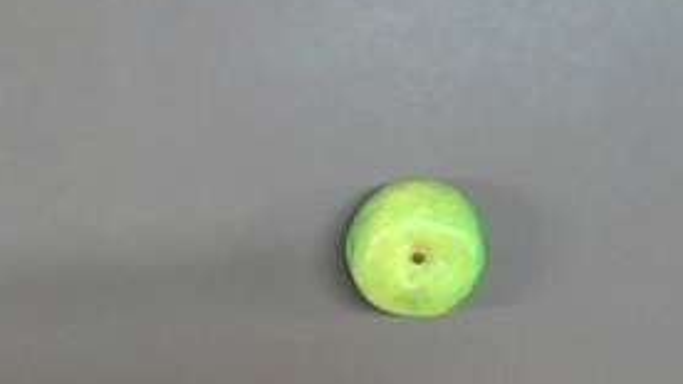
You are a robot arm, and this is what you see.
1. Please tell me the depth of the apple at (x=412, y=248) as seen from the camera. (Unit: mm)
546 millimeters
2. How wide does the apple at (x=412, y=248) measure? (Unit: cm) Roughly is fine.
8 centimeters
